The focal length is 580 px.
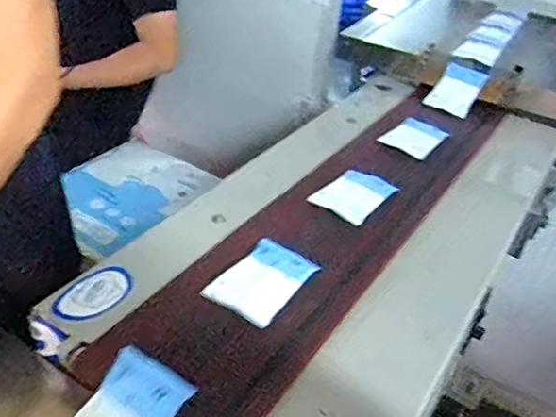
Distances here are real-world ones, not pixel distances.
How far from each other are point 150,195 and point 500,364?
3.473 ft

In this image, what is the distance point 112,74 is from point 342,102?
1.946 feet

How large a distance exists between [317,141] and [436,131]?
0.767 ft

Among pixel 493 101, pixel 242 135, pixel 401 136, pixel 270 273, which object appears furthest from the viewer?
pixel 242 135

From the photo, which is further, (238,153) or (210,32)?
(238,153)

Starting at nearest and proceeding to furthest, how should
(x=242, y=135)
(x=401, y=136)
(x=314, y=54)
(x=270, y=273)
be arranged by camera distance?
1. (x=270, y=273)
2. (x=401, y=136)
3. (x=314, y=54)
4. (x=242, y=135)

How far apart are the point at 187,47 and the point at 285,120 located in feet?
1.021

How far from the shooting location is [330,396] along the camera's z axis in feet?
1.997

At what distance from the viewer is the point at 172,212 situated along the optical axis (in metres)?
1.184

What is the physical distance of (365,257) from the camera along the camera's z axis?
847 mm

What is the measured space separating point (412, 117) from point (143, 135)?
781mm

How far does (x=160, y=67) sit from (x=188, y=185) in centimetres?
38.3

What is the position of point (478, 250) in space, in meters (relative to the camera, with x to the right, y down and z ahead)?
(0.496, 0.105, 1.442)

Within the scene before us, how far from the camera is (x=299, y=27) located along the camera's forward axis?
1.355 meters

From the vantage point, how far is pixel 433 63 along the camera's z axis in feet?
4.314

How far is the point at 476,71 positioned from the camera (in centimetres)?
130.6

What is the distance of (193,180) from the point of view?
4.247 feet

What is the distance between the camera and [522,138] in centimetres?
126.7

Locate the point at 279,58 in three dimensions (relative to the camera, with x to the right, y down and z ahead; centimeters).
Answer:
(0.4, -36.6, 142.8)

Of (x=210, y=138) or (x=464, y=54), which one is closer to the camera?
(x=464, y=54)

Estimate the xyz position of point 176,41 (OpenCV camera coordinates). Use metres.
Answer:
(-0.250, -0.407, 1.434)

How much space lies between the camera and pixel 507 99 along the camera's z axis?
49.88 inches

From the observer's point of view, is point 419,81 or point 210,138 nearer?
point 419,81
